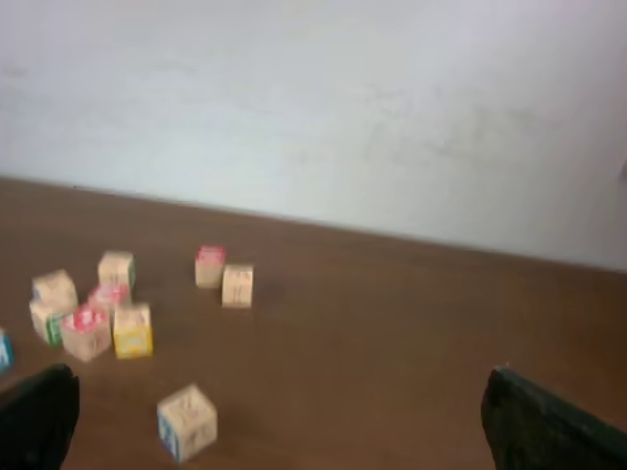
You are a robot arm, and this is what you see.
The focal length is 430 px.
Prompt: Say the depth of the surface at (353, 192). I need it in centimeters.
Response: 63.7

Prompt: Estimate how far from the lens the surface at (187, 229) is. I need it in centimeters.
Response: 59.5

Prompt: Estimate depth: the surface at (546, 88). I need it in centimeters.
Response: 54.8

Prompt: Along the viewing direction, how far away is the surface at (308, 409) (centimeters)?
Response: 34.3

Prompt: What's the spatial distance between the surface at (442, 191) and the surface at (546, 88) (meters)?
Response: 0.177

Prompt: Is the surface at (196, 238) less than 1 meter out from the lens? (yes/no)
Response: Yes

